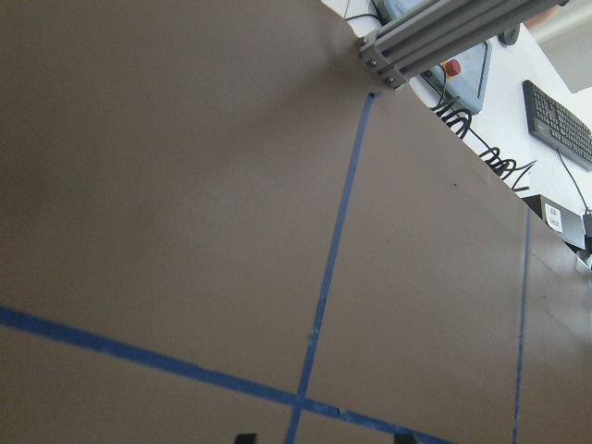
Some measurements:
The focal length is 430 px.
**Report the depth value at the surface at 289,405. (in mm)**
It's 347 mm away.

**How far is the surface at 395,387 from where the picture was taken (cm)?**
Around 43.1 cm.

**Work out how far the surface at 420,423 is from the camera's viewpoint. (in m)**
Around 0.444 m.

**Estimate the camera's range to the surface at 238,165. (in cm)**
About 35.6 cm.

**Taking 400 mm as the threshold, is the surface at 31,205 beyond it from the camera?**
no

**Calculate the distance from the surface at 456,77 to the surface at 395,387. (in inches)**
About 23.2 in, straight-line.

